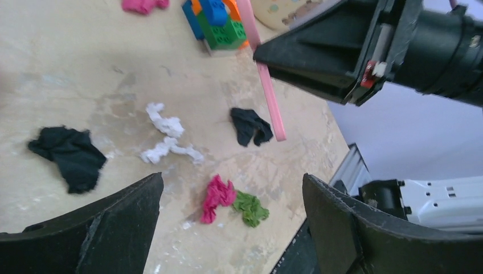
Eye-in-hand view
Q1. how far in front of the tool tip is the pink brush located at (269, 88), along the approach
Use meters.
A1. 0.084m

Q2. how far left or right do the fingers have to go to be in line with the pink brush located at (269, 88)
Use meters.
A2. right by 0.028m

